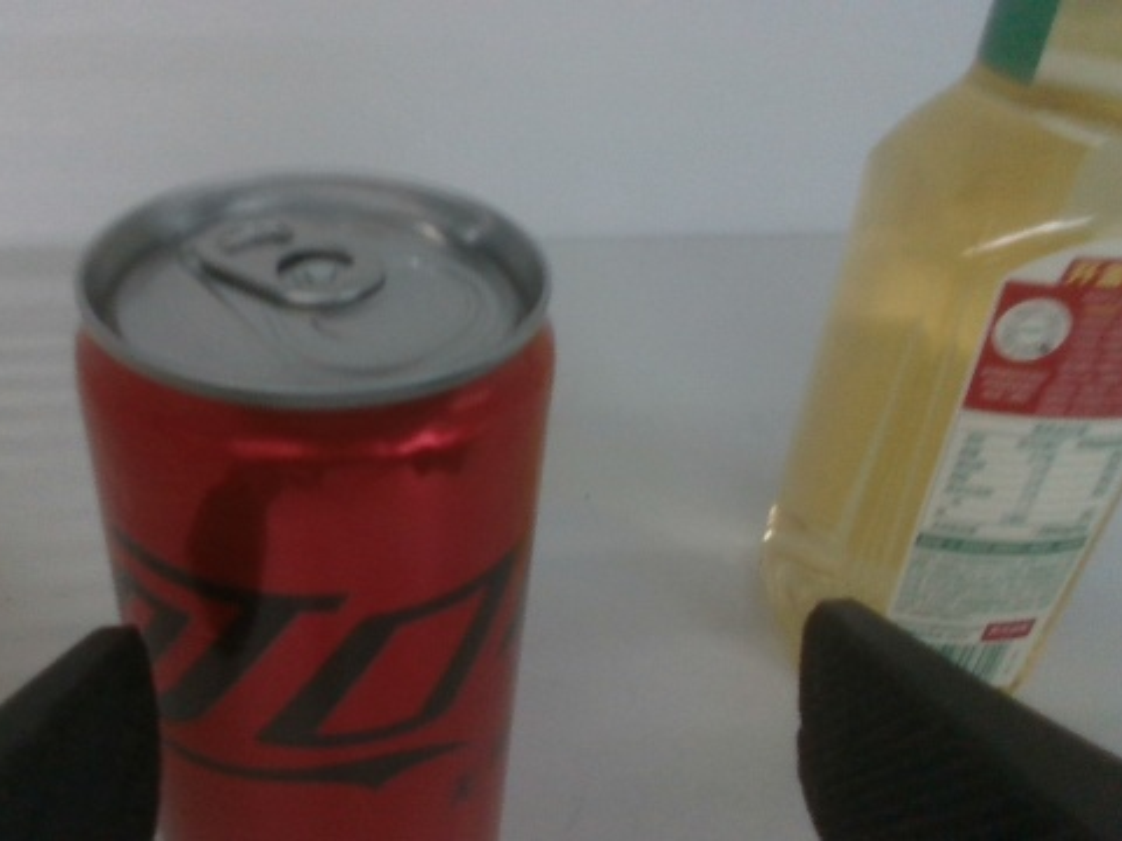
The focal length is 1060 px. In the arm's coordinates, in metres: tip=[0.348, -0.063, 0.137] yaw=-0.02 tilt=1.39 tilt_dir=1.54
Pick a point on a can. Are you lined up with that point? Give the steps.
Can: at (314, 515)
Spot straight below the gripper: below the picture
Gap right in the picture ≈ -0.020 m
Gap up in the picture ≈ 0.008 m
Picture right, in the arm's axes = (cos(yaw), sin(yaw)) = (cos(-0.02), sin(-0.02)) = (1.000, -0.020)
Picture up, in the arm's axes = (-sin(yaw), cos(yaw)) = (0.020, 1.000)
Move = gap right × picture right + gap up × picture up = -0.020 × (1.000, -0.020) + 0.008 × (0.020, 1.000) = (-0.020, 0.008) m
Goal = tip + move = (0.348, -0.063) + (-0.020, 0.008) = (0.328, -0.055) m
Distance to move = √((-0.020)² + 0.008²) = 0.022 m
Lined up (within 0.02 m)? 0.022 ≥ 0.02, so no
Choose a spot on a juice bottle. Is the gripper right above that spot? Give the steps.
Juice bottle: at (1010, 398)
Spot straight below the gripper: below the picture
Gap right in the picture ≈ 0.103 m
Gap up in the picture ≈ 0.086 m
Picture right, in the arm's axes = (cos(yaw), sin(yaw)) = (cos(-0.02), sin(-0.02)) = (1.000, -0.020)
Picture up, in the arm's axes = (-sin(yaw), cos(yaw)) = (0.020, 1.000)
Move = gap right × picture right + gap up × picture up = 0.103 × (1.000, -0.020) + 0.086 × (0.020, 1.000) = (0.105, 0.084) m
Goal = tip + move = (0.348, -0.063) + (0.105, 0.084) = (0.453, 0.021) m
Distance to move = √(0.105² + 0.084²) = 0.134 m
Lined up (within 0.02 m)? 0.134 ≥ 0.02, so no
